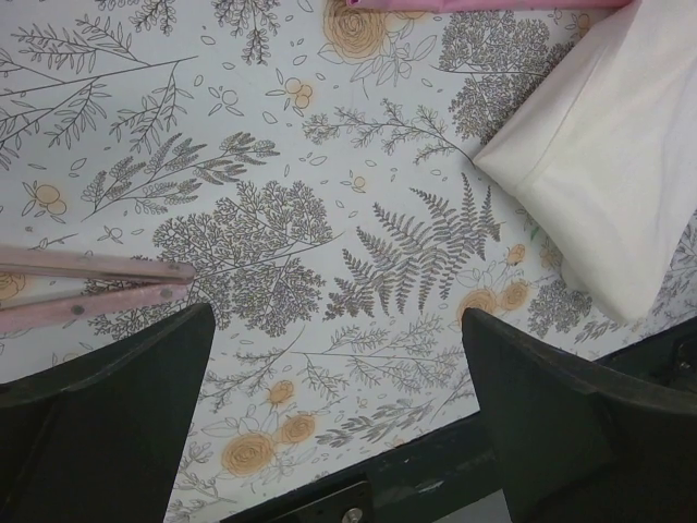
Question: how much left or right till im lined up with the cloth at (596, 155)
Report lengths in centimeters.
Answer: For the cloth at (596, 155): 19 cm to the right.

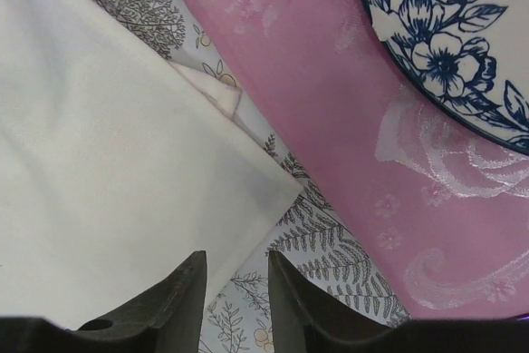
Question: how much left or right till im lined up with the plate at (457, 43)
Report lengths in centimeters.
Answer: For the plate at (457, 43): 9 cm to the right.

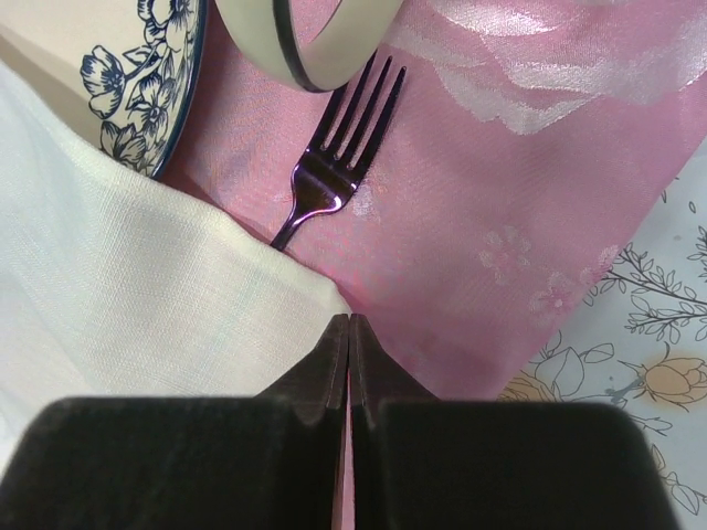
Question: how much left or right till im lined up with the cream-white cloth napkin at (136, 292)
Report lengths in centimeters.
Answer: For the cream-white cloth napkin at (136, 292): 8 cm to the left.

